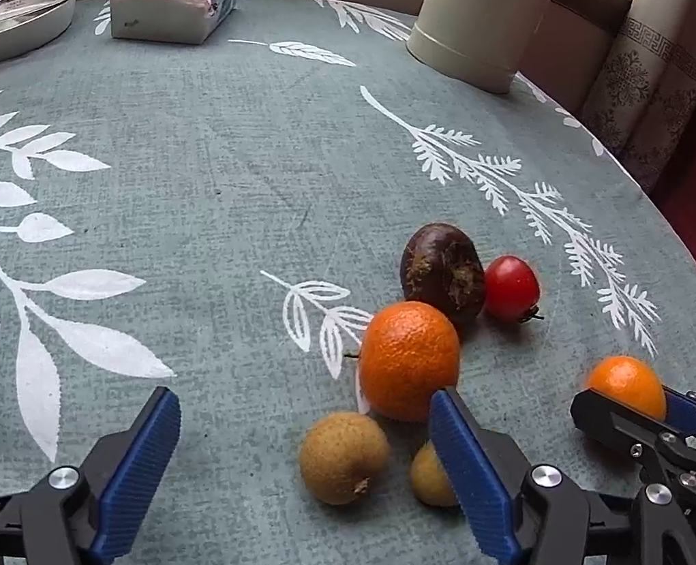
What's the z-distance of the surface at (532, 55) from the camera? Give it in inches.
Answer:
28.2 in
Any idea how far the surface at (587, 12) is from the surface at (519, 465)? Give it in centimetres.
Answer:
97.9 cm
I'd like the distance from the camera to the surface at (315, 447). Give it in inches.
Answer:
4.4 in
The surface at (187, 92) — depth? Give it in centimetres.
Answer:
23.8 cm
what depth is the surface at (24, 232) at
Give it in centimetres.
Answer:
14.6 cm
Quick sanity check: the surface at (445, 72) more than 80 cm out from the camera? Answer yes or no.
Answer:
No
